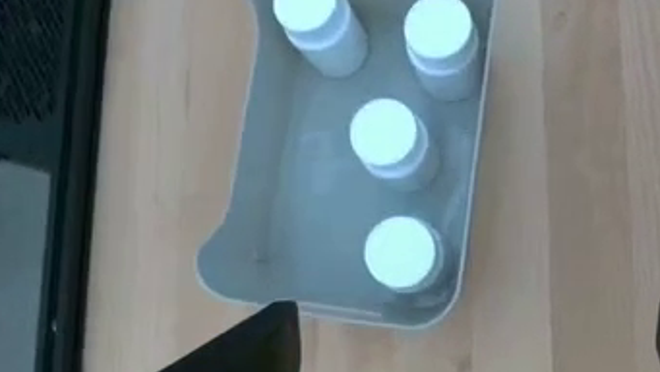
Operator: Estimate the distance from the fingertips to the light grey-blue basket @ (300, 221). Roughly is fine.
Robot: Something like 30 cm.
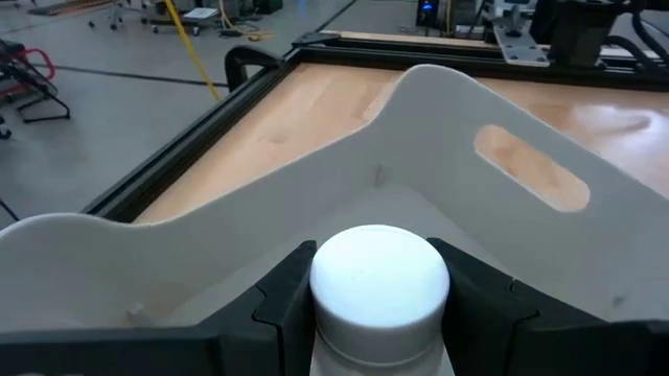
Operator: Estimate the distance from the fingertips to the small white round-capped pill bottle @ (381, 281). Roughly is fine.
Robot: Something like 3 cm.
